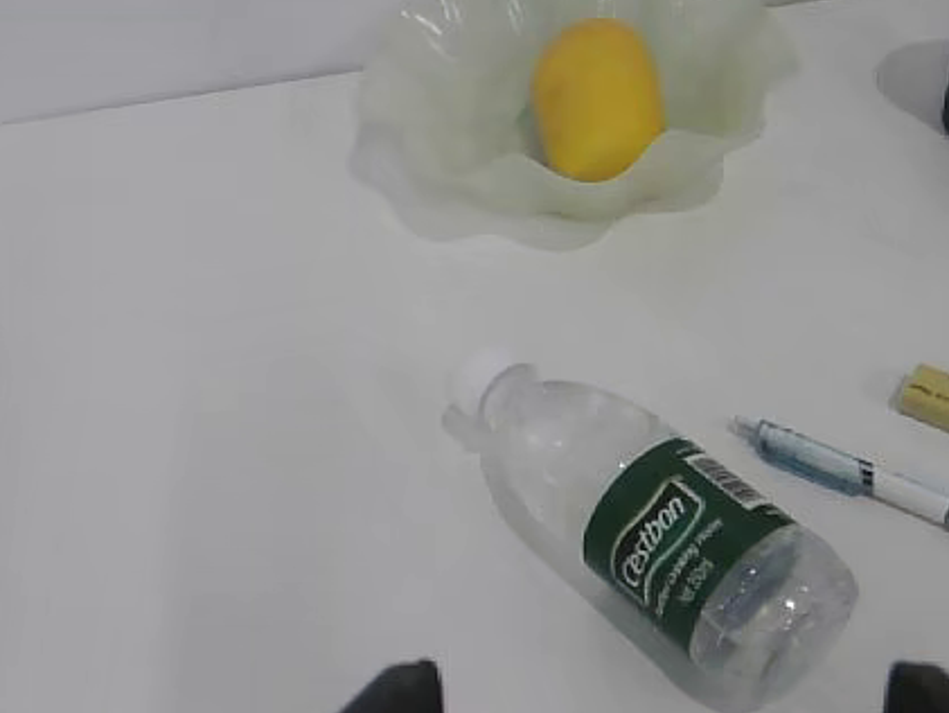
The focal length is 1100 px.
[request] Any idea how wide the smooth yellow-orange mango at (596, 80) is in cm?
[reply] 6.3 cm
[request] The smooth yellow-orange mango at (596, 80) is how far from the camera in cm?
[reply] 53.8 cm
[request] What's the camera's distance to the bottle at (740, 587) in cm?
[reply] 35.2 cm
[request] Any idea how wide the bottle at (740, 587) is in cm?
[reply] 5.6 cm
